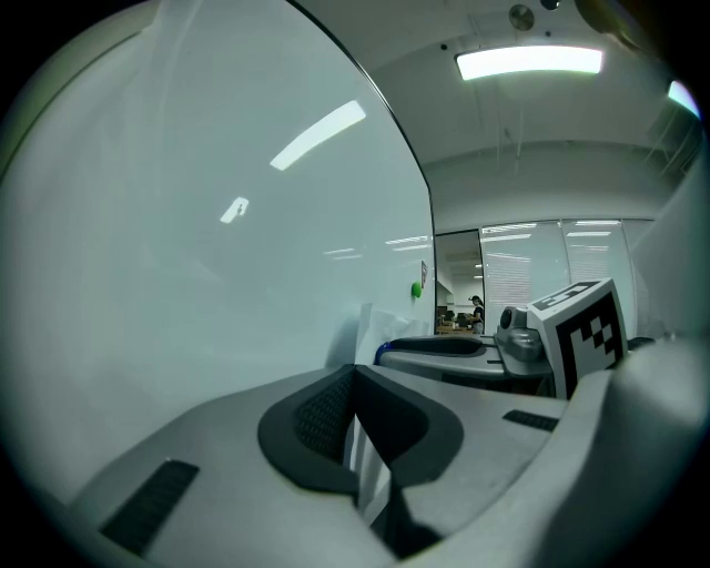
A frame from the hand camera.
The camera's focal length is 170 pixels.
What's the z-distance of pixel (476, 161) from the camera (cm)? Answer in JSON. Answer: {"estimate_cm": 197.0}
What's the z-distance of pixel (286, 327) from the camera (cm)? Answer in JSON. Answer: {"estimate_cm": 8.2}
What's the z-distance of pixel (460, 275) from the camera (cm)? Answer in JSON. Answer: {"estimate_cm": 240.0}
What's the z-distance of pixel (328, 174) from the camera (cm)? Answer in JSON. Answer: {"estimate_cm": 10.8}
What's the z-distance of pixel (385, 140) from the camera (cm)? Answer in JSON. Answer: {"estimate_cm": 20.5}
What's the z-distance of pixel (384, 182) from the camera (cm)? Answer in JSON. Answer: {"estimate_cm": 18.8}
